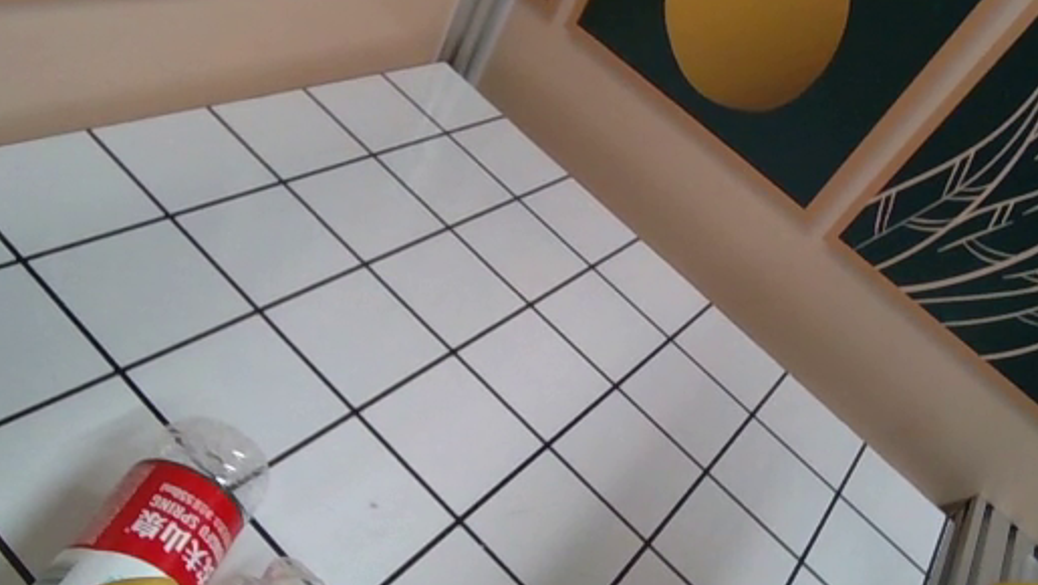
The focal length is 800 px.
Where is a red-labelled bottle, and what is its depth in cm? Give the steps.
Pixel: (174, 517)
Edge pixels: (113, 492), (210, 574)
Size in the image = √((210 − 113)² + (574 − 492)²) = 127 px
Physical size ≈ 5.9 cm
Distance = focal length × physical size ÷ size in the image = 800 × 5.9 ÷ 127 = 37.2 cm
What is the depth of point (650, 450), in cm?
62.9
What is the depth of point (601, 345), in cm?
68.5
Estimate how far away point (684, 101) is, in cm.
81.0
